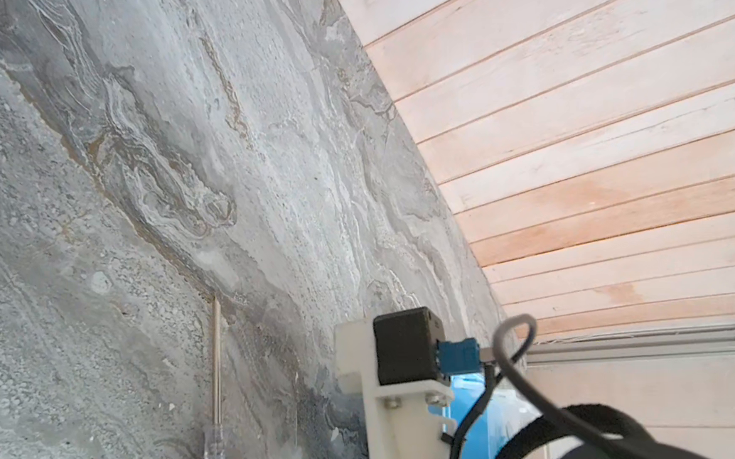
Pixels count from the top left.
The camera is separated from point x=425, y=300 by 567 millimeters.
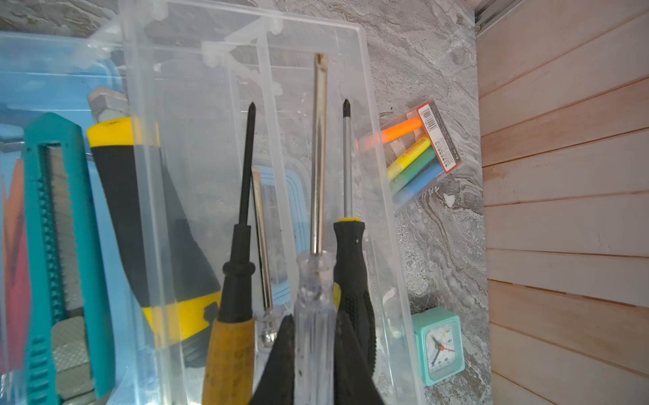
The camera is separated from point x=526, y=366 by 337 millimeters.
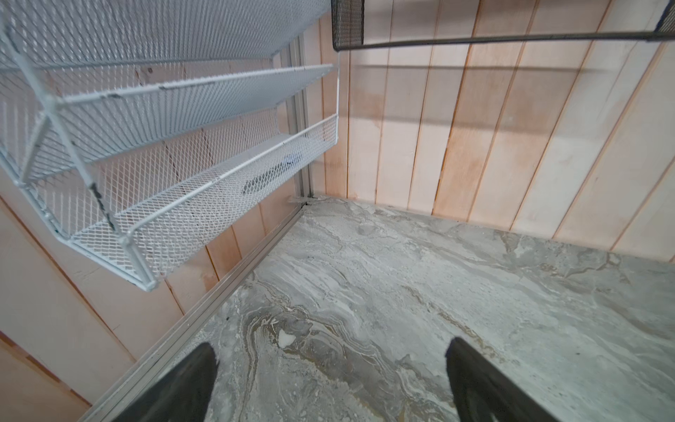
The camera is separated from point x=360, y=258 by 369 millimeters.
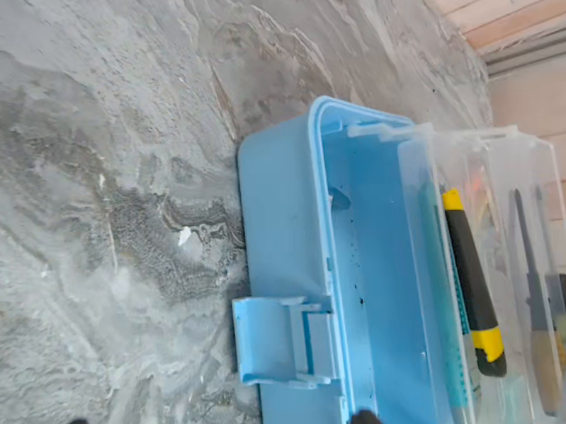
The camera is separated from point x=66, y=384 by 221 millimeters.
